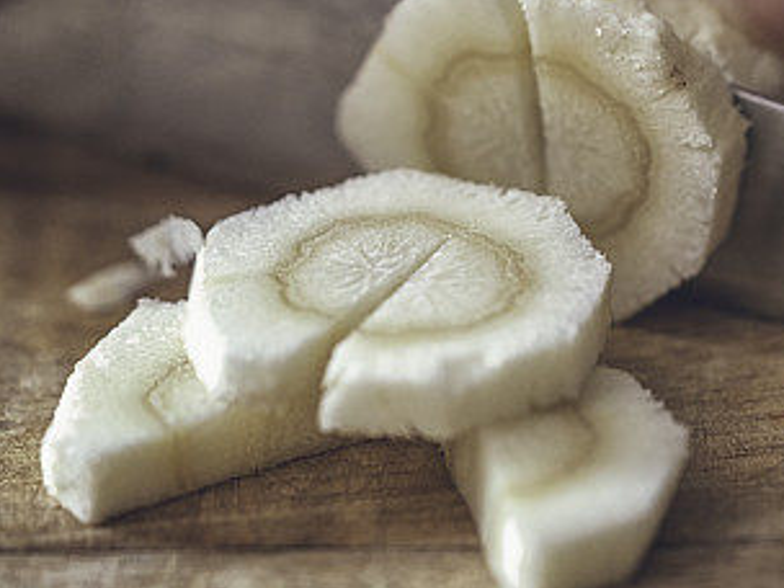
At full length, the sliced parsnip at (403, 305) measures close to 3.7 cm.
